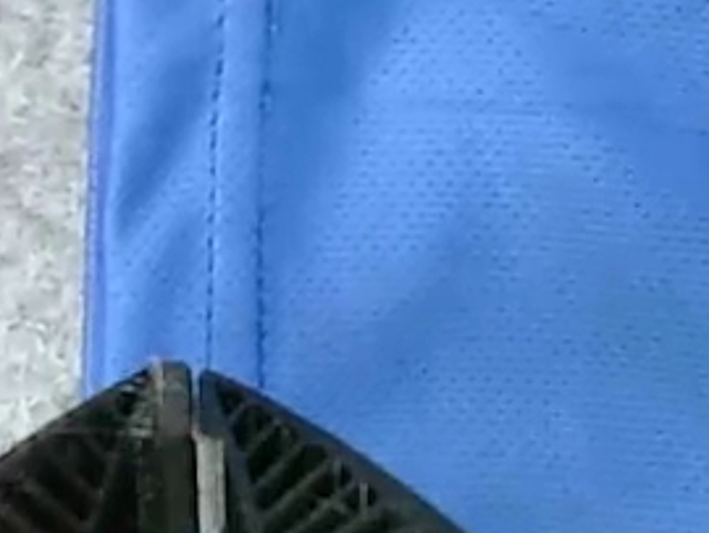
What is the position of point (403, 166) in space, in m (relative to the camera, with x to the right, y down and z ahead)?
(0.006, -0.012, 0.143)

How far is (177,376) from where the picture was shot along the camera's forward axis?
0.414ft

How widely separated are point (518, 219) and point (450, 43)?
0.023 meters

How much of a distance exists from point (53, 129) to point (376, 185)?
0.039 metres

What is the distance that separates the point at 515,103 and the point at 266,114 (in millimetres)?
30

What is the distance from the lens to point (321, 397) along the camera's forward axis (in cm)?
14.6

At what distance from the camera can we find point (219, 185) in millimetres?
140

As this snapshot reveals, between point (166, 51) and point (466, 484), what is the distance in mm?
64

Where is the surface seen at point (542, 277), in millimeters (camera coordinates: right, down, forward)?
(23, 1, 148)

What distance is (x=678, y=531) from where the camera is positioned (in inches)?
6.00

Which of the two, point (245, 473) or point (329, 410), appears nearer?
point (245, 473)

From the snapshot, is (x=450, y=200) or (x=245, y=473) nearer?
(x=245, y=473)

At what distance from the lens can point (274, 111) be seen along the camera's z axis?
141mm

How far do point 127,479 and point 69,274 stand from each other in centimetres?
3.6

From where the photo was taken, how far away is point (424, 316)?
5.75 inches

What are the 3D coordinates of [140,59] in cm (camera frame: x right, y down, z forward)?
(-2.5, -2.4, 13.6)

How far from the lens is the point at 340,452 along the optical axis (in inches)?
4.38

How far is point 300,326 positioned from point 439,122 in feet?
0.098

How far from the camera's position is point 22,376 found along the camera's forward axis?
0.142 meters

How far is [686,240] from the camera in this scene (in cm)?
15.0
